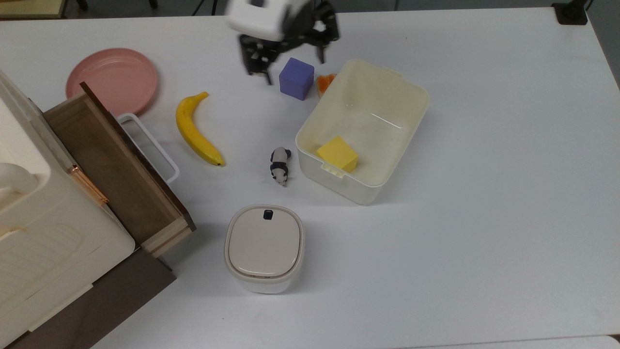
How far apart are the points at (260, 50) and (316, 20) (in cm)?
9.3
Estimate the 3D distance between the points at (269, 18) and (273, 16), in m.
0.005
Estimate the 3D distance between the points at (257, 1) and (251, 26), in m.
0.029
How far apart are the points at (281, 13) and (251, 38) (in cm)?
12.1
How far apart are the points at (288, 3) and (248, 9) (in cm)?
4.7
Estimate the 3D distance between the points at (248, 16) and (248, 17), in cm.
0.2
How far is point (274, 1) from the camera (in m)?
0.485
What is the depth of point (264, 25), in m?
0.484
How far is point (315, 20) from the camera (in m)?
0.605
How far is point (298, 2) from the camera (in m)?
0.510
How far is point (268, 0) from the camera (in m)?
0.486
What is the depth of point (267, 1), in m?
0.486
